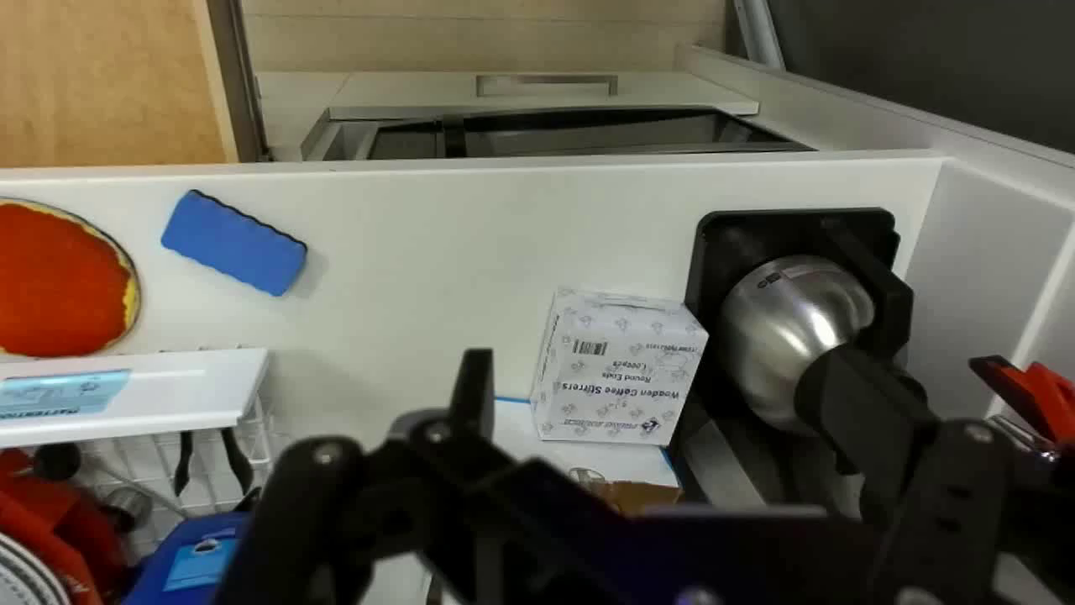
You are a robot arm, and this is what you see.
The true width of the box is 158 millimetres.
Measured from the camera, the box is 593 millimetres away.
